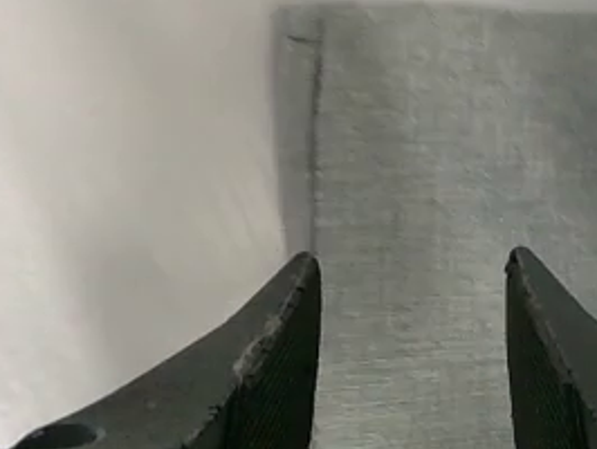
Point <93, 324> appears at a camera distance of 20.9 cm.
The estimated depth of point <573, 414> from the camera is 8.5 cm.
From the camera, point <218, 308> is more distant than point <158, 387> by 12.1 cm.
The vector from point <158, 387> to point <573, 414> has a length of 4.2 cm.
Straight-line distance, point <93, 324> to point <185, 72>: 6.2 cm.
